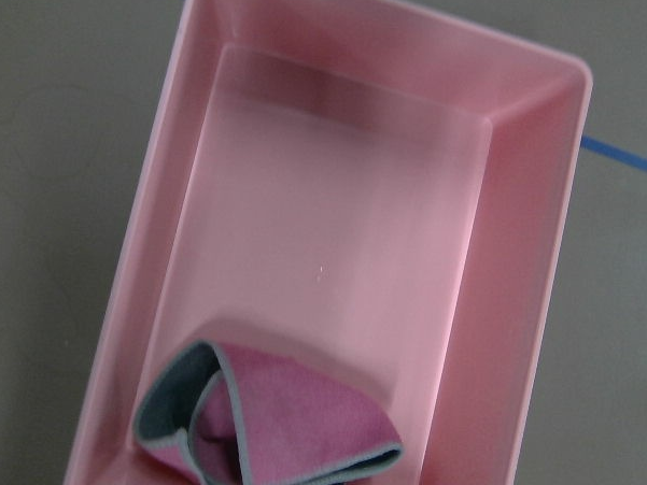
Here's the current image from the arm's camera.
The range from the camera to point 157,54 is 36.4 centimeters.
Between point 138,24 and point 605,423, the one more in the foreground is point 138,24.
Looking through the camera, point 542,287 is about 30.5 centimeters away.
The depth at point 517,189 is 35.4 centimeters.
The range from the camera to point 114,453 is 33.3 centimeters.
